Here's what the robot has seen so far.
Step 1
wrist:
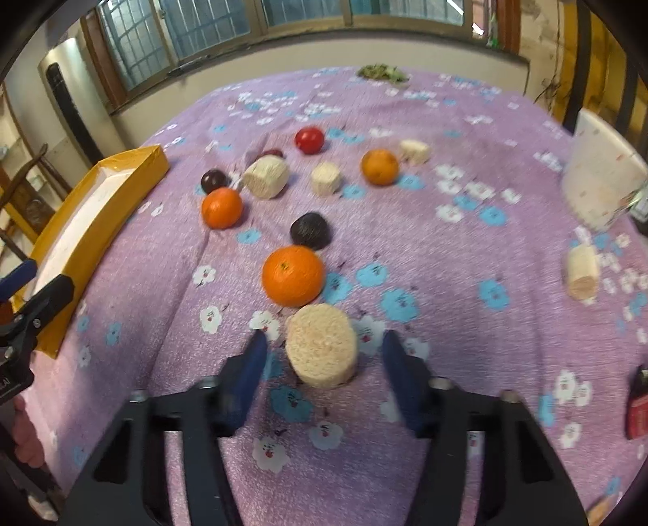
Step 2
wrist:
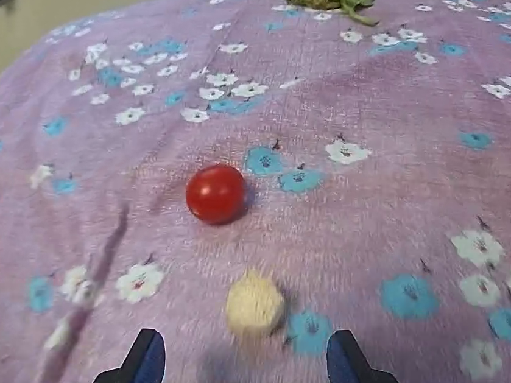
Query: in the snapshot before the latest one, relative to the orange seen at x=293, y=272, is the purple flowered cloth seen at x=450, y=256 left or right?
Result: right
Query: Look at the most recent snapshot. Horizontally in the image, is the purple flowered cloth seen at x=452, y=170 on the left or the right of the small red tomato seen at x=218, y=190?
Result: right
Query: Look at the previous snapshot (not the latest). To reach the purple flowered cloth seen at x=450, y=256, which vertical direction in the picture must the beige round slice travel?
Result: up
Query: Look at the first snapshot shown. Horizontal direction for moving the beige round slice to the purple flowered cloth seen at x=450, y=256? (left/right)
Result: right
